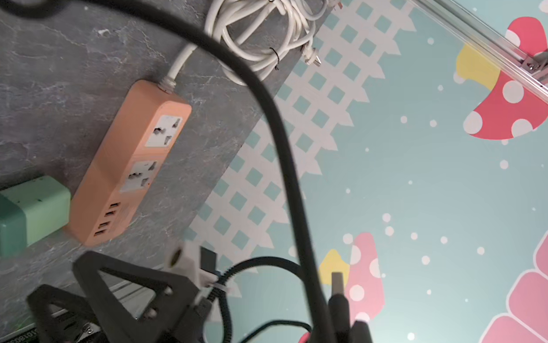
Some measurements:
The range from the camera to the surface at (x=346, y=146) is 62.8 cm.
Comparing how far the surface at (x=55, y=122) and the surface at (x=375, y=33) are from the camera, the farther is the surface at (x=375, y=33).
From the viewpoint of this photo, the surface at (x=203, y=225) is 69.0 cm away.
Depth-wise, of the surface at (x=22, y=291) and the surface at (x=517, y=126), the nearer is the surface at (x=22, y=291).
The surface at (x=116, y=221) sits 34.7 cm from the camera.
